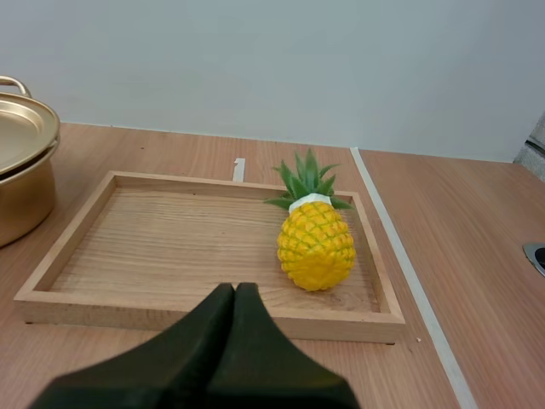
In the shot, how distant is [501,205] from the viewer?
0.410 metres

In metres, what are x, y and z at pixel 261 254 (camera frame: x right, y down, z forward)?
(-0.012, 0.041, 0.289)

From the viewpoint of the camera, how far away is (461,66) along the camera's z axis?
42.4 centimetres

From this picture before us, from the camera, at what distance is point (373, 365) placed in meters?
0.224

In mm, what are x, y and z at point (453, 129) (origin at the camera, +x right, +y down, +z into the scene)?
(261, -114, 479)

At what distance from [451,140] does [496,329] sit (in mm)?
315

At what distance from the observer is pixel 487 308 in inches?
10.83

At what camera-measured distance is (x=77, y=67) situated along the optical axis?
41.7 cm

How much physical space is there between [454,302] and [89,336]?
0.926 feet

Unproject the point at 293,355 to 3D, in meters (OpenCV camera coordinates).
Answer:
(0.004, 0.030, 0.066)

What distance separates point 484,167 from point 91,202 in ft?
1.708

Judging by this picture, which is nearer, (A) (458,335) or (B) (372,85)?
(A) (458,335)

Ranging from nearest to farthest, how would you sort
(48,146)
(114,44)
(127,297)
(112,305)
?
1. (112,305)
2. (127,297)
3. (48,146)
4. (114,44)

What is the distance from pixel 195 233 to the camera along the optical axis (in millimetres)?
299

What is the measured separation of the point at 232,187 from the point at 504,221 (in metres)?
0.318

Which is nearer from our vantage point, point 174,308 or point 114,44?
point 174,308

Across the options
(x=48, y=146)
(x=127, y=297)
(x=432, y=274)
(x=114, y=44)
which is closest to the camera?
(x=127, y=297)

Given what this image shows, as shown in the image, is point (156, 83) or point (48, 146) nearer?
point (48, 146)

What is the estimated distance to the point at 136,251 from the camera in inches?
10.82

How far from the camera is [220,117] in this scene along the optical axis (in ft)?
1.515

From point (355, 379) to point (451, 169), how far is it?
36.7cm

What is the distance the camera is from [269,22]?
0.389 meters

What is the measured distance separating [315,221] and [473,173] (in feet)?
1.149
